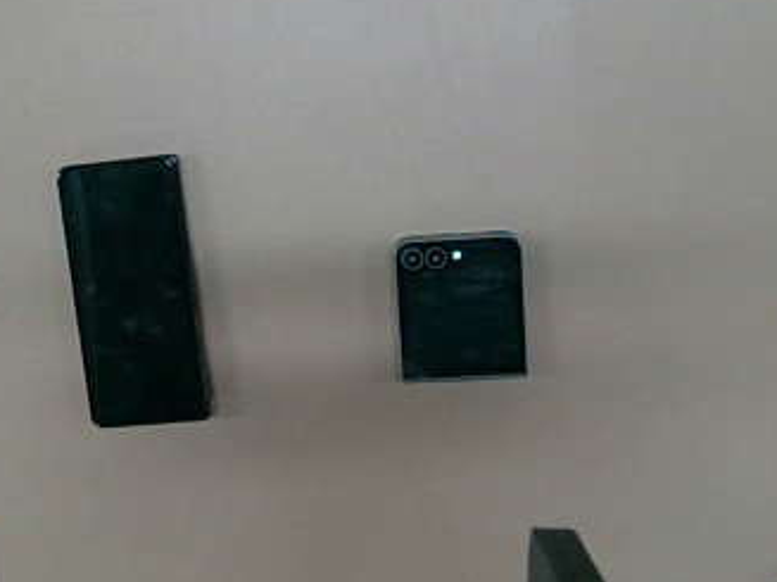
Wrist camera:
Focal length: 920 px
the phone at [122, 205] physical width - 7.1 centimeters
